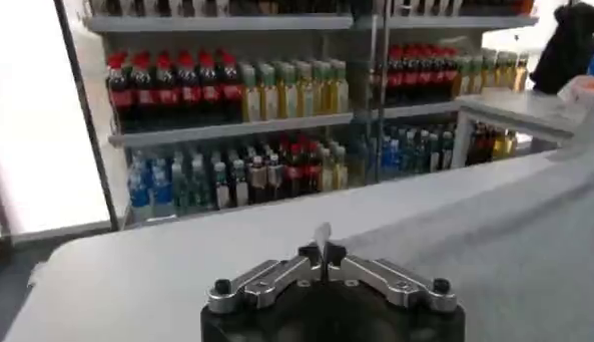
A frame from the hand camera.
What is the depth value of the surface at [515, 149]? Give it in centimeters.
173.7 centimeters

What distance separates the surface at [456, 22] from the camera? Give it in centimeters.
137.8 centimeters

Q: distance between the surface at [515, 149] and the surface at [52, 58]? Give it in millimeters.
2310 millimeters

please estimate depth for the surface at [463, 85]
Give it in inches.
58.8 inches

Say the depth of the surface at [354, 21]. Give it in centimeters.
123.8 centimeters

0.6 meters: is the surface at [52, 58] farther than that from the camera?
yep

